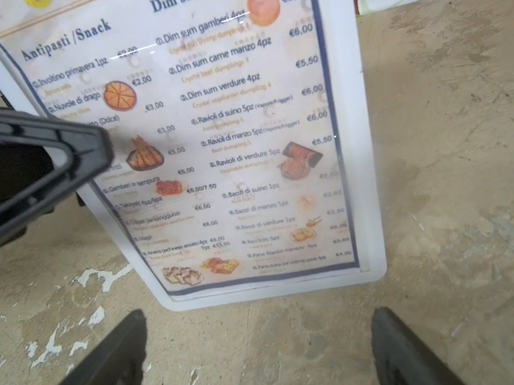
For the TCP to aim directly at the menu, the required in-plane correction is 4.5 cm left and 8.0 cm up.
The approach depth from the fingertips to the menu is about 7.0 cm.
